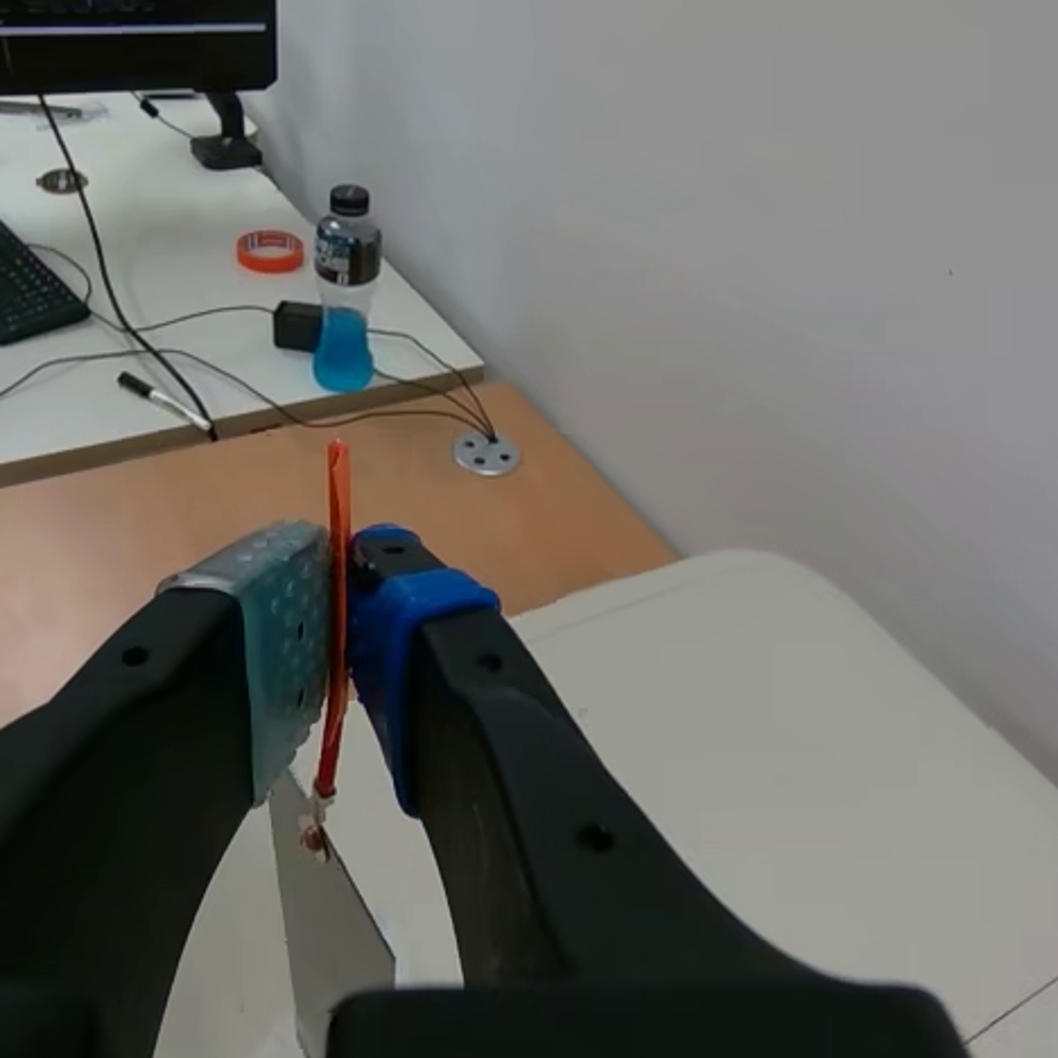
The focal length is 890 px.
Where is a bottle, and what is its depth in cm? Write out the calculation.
Position in the image: (349, 238)
Opposite edges: (348, 186), (348, 389)
Size in the image = 389 - 186 = 203 px
Real size ≈ 22.5 cm
Distance = focal length × real size / size in the image = 890 × 22.5 / 203 = 98.6 cm
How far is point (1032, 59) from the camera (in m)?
0.500
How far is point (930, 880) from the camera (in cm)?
41.8
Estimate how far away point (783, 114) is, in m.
0.650
